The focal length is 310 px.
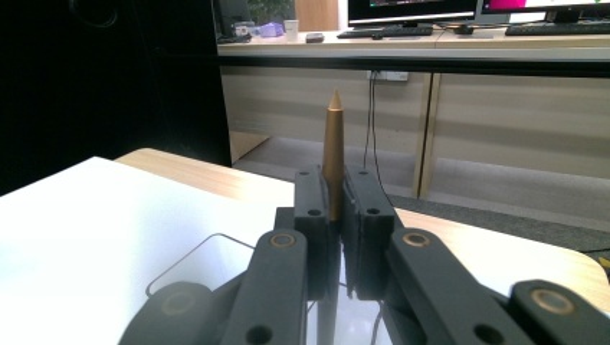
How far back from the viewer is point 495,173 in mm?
1658

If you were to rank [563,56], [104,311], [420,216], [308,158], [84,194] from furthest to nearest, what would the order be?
[308,158] > [563,56] > [84,194] > [420,216] > [104,311]

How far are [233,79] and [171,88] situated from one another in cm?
37.8

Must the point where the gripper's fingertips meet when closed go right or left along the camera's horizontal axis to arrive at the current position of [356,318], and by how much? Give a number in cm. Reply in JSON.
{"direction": "right", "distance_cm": 3.4}

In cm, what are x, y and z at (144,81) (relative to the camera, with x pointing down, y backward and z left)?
(-44.7, -154.3, 79.4)

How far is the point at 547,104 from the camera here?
3.695 feet

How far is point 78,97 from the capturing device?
137.5cm

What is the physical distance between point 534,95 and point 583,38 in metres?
0.210

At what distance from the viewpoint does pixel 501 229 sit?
1.336m

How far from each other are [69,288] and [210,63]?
1143 mm

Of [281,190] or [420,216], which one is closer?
[420,216]

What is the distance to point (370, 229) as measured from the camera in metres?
0.076

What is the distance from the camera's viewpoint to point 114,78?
59.18 inches

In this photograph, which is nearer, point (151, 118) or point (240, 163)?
point (151, 118)

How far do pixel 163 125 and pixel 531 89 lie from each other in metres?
1.625

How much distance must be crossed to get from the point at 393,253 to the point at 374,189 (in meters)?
0.023

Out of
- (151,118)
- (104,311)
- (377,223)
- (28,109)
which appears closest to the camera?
(377,223)

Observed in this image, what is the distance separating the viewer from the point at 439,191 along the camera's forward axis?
1.568 meters

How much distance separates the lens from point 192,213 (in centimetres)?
42.8

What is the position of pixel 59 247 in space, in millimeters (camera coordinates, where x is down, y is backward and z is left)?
(95, -383, 302)

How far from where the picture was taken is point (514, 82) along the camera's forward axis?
1.145 metres

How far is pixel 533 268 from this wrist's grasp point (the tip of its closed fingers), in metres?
0.325

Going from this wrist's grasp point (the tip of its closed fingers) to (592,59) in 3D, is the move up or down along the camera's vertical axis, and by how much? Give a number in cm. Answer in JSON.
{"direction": "up", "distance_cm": 26.7}

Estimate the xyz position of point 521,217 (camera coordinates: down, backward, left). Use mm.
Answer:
(208, -1386, -970)

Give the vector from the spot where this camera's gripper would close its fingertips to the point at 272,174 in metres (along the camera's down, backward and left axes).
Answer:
(0.014, -1.766, 0.200)

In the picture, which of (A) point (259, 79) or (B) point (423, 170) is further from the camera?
(A) point (259, 79)

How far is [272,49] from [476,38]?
818mm
